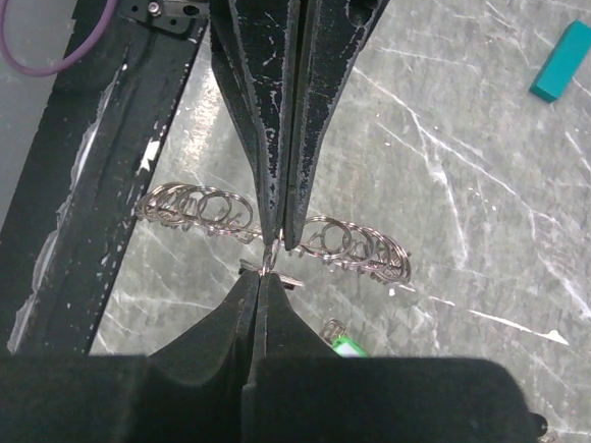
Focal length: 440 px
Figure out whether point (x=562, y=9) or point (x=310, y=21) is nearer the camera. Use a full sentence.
Point (x=310, y=21) and point (x=562, y=9) differ in depth, and the closer of them is point (x=310, y=21).

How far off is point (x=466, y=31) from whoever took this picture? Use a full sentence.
The depth of point (x=466, y=31) is 442 millimetres.

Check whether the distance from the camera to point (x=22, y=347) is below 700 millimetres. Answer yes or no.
yes

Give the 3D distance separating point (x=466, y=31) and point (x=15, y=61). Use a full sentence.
The distance from point (x=466, y=31) to point (x=15, y=61) is 436 millimetres.

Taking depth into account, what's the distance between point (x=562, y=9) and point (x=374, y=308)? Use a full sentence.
A straight line from point (x=562, y=9) to point (x=374, y=308) would be 348 millimetres long.

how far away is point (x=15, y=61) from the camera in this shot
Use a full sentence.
Along the camera's viewing axis, point (x=15, y=61) is 407 millimetres out.

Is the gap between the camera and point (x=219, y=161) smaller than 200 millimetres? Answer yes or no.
no

